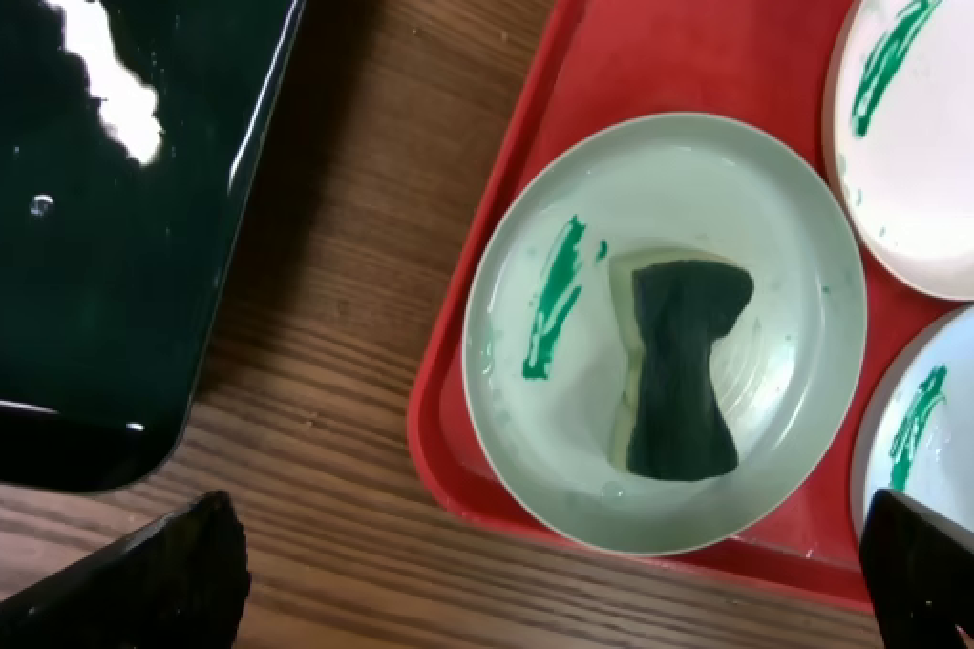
Looking at the image, how far left or right of the fingertips is the green sponge in centimetres? Roughly is fine. Spell it out. -> right five centimetres
move needed by the fingertips to reach the glossy black tray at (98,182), gripper frame
Report lengths in centimetres. Roughly is fine. Spell it out. -> left fifteen centimetres, up two centimetres and forward thirteen centimetres
How much more forward travel do the fingers need to be level with the green sponge in centimetres? Roughly is fine. Spell it out. -> fifteen centimetres
